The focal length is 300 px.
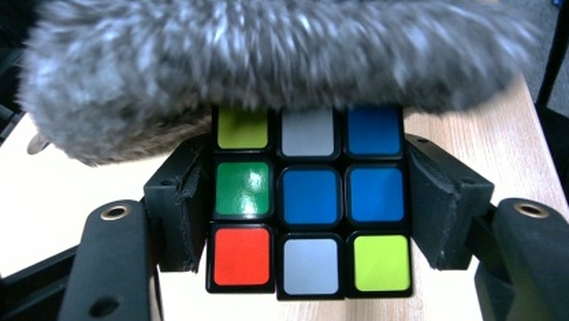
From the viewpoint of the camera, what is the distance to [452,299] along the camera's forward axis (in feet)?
0.511

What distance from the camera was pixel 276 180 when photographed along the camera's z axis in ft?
0.291

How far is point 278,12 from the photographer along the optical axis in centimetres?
8.2

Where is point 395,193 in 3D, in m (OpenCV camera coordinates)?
(0.033, 0.010, 0.088)

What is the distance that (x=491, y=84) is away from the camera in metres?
0.083

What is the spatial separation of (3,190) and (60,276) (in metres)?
0.404

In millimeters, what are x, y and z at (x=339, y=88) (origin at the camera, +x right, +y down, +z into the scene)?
(16, -21, 86)

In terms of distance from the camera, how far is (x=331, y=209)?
0.287 feet

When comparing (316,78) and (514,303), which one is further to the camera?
(316,78)

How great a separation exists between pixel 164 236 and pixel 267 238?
0.028m

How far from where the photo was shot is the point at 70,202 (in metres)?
0.299

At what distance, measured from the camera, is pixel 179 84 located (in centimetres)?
8.3

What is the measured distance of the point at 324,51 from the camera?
71mm

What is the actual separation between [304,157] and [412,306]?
0.411ft

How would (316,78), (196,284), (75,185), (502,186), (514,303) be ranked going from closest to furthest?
(514,303)
(316,78)
(502,186)
(196,284)
(75,185)

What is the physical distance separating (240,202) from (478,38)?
8.1 cm

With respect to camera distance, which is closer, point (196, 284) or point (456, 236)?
point (456, 236)
